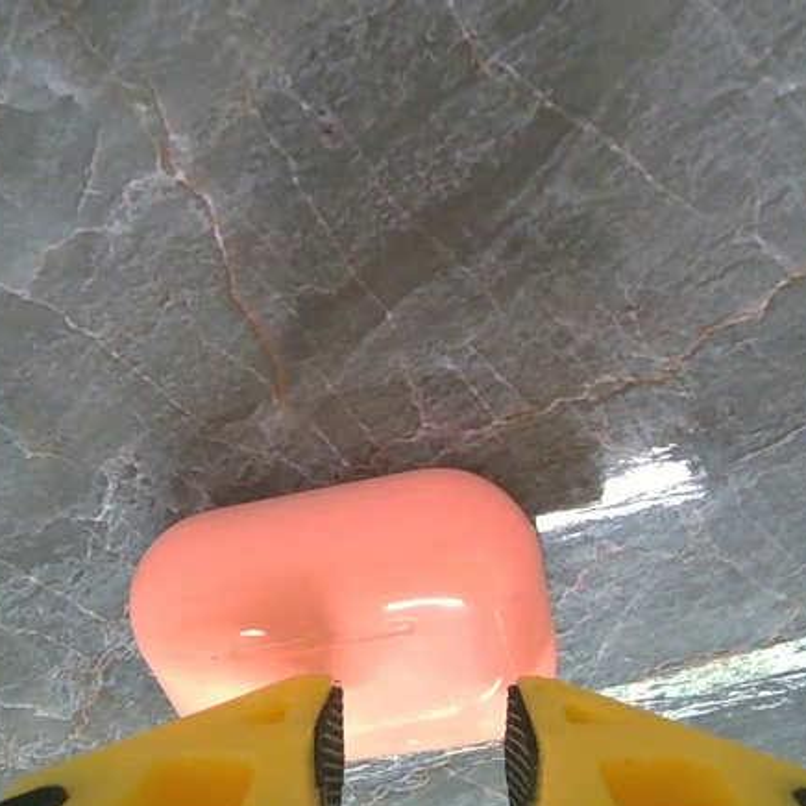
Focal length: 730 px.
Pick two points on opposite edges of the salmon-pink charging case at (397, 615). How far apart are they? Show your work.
Actual size ≈ 5.8 cm
Opposite edges: (144, 659), (547, 590)
Apparent size = sqrt((547 - 144)^2 + (659 - 590)^2) = 409 px
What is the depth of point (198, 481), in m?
0.111
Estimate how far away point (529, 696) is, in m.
0.082
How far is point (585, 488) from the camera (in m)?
0.108
